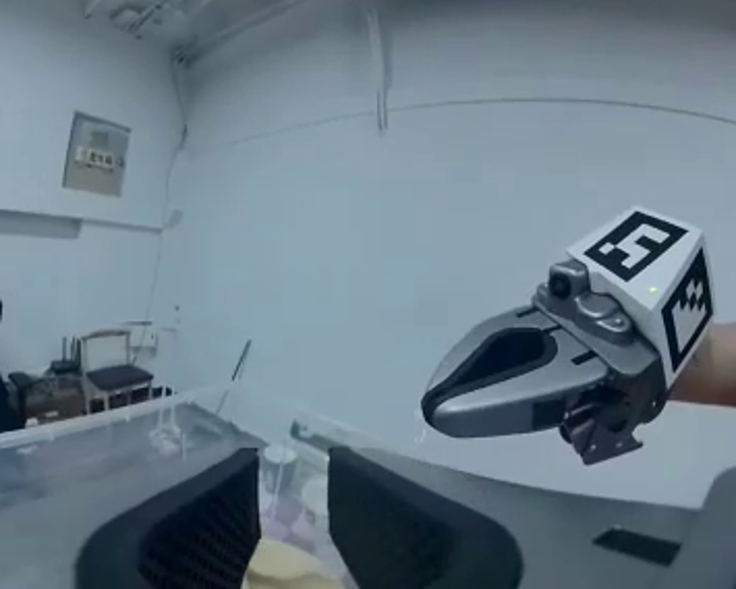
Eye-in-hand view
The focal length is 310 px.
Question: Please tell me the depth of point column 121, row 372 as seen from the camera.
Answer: Around 1.67 metres.

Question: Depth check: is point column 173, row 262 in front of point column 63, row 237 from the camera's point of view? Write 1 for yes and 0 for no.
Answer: 0

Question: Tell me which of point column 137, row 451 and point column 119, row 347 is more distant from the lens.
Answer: Point column 119, row 347.

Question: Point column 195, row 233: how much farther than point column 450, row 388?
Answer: Around 1.93 metres.

